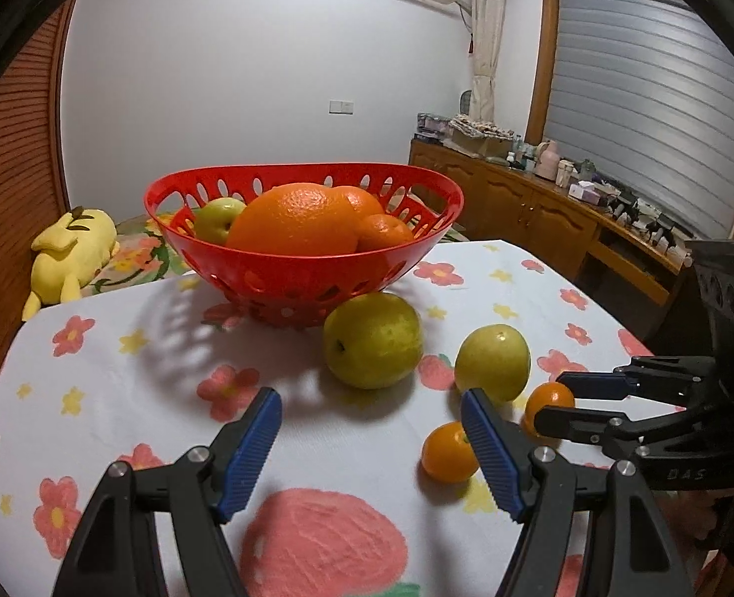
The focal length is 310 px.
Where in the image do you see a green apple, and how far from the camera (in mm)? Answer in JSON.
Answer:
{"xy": [216, 217], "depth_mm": 208}

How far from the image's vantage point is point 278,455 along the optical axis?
0.471ft

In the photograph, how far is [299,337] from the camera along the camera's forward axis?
0.730 feet

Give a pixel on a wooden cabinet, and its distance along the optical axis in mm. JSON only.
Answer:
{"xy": [540, 214], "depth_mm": 1312}

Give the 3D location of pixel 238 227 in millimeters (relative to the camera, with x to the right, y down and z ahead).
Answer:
(-78, -44, 172)

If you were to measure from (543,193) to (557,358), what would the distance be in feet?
4.491

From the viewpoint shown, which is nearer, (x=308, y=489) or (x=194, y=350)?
(x=308, y=489)

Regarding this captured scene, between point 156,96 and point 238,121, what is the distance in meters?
0.606

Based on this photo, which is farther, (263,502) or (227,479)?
(263,502)

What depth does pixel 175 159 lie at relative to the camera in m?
1.521

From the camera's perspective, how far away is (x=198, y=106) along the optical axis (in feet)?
4.581

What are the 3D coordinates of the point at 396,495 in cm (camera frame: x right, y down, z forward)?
(1.5, 10.0, 13.2)

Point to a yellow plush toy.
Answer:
(71, 255)

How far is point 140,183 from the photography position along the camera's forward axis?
4.845 feet

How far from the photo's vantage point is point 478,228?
1.743 metres

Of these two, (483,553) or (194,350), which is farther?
(194,350)

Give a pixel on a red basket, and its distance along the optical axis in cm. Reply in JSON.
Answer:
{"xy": [326, 275], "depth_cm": 15.3}

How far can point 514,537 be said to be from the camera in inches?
4.29

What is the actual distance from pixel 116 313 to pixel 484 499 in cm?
32.0

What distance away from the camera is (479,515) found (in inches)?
4.81

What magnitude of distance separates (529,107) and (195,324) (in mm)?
2210
